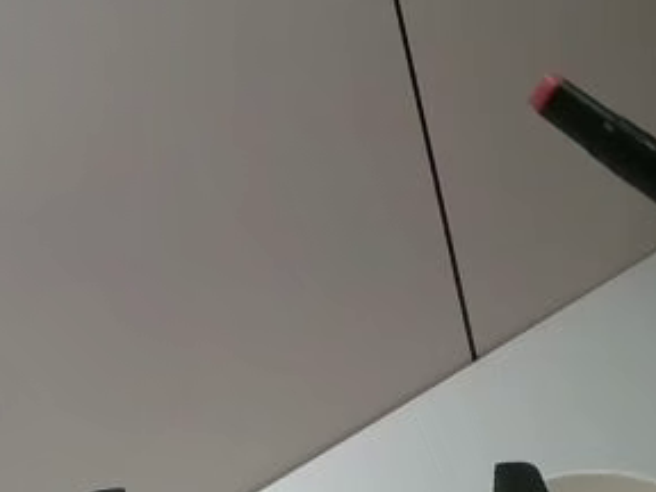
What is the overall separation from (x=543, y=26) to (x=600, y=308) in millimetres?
213

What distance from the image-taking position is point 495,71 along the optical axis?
61.2 centimetres

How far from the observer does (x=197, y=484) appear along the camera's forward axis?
54.8cm

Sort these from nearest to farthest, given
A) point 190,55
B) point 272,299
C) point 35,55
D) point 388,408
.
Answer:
point 35,55 < point 190,55 < point 272,299 < point 388,408

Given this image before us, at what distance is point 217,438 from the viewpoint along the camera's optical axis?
0.550 metres

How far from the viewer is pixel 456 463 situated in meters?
0.551

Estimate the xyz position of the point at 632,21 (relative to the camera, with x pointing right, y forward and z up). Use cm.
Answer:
(22.4, 66.9, 16.6)

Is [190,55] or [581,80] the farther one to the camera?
[581,80]

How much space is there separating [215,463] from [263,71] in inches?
9.42

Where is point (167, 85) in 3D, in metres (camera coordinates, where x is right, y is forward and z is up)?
(-0.089, 0.488, 0.089)

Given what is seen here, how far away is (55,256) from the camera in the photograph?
47.3 cm

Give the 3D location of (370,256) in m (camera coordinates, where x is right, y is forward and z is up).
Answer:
(0.026, 0.586, -0.006)

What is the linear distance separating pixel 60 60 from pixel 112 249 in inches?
4.18

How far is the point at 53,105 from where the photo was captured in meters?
0.457

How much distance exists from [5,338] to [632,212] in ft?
1.585

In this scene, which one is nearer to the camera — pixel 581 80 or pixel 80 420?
pixel 80 420

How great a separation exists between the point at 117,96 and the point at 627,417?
35.6 cm

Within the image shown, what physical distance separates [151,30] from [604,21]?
34.8 centimetres

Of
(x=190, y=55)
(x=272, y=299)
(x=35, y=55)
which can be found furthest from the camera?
(x=272, y=299)

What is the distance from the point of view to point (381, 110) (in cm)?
56.9

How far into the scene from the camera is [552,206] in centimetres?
66.7

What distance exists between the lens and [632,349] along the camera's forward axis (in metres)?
0.623

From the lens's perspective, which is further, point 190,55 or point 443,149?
point 443,149
